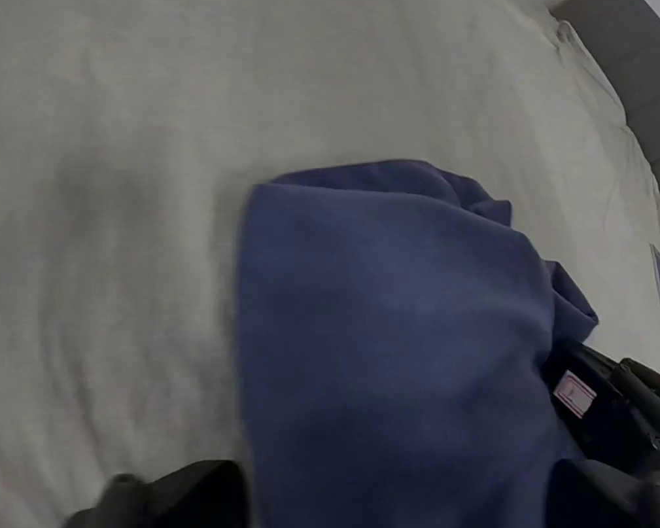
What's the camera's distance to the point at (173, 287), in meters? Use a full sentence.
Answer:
The point at (173, 287) appears at a camera distance of 0.11 meters.
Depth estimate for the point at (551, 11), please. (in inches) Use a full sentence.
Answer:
In this image, the depth of the point at (551, 11) is roughly 33 inches.
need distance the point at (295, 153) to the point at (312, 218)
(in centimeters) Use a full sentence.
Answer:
The point at (295, 153) and the point at (312, 218) are 4 centimeters apart.
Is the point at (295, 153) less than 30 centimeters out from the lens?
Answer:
yes
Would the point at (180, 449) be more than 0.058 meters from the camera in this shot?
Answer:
yes
